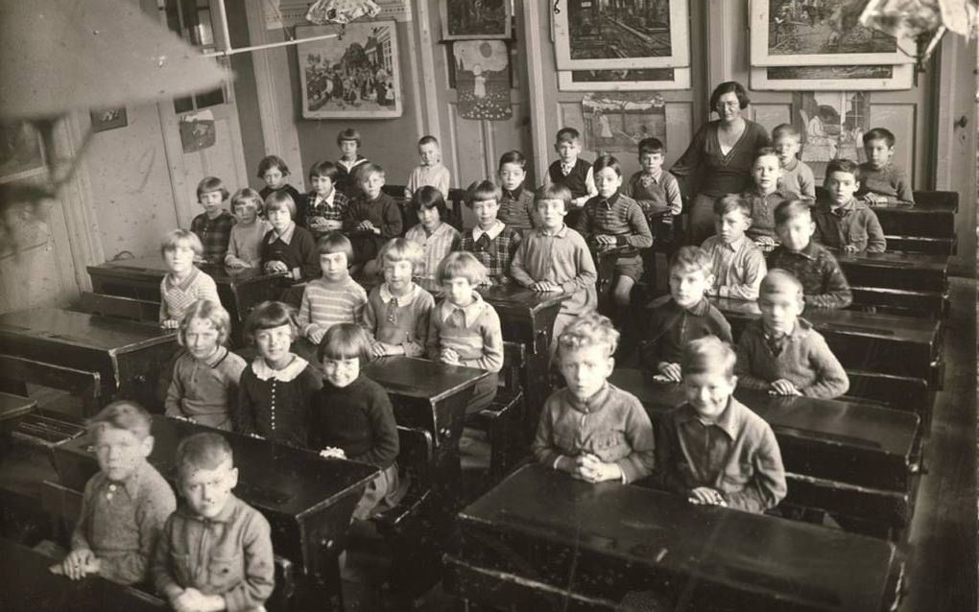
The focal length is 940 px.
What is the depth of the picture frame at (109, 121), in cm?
316.2
